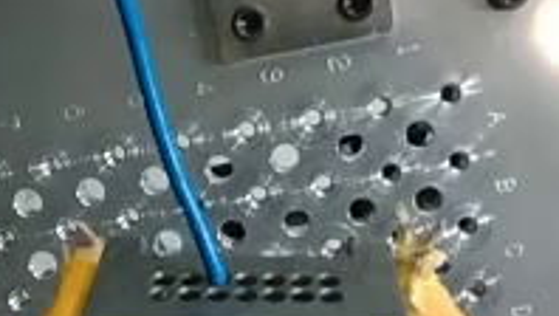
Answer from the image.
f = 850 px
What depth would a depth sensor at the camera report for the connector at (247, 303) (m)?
0.111
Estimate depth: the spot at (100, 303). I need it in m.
0.110
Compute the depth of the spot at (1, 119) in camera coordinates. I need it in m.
0.267
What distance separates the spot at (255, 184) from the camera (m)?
0.279
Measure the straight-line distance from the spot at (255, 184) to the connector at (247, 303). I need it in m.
0.169
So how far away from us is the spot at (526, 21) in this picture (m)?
0.272
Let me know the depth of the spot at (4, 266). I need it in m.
0.272
